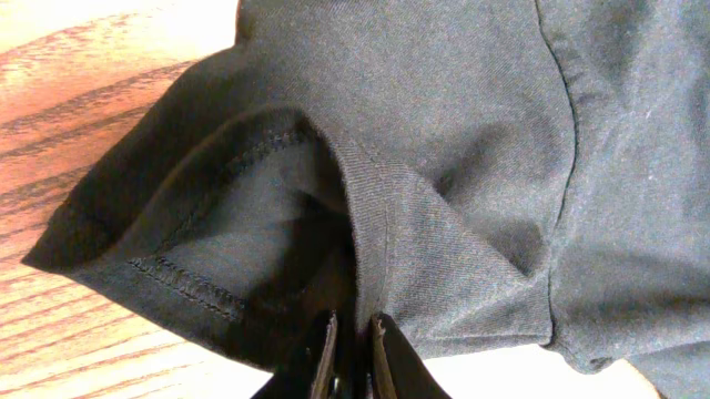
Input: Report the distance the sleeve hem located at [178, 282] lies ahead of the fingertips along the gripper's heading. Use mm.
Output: 16 millimetres
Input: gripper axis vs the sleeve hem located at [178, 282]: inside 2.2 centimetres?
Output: nope
